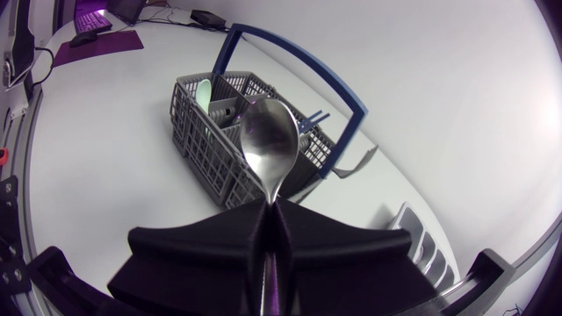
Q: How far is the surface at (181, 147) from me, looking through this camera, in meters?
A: 0.299
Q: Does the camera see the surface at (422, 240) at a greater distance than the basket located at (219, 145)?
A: yes
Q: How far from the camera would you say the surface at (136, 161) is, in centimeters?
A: 25.5
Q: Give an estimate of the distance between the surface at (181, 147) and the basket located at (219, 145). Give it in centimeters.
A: 12.8
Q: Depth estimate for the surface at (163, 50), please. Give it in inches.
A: 21.1
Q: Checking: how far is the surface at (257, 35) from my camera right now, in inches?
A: 8.5
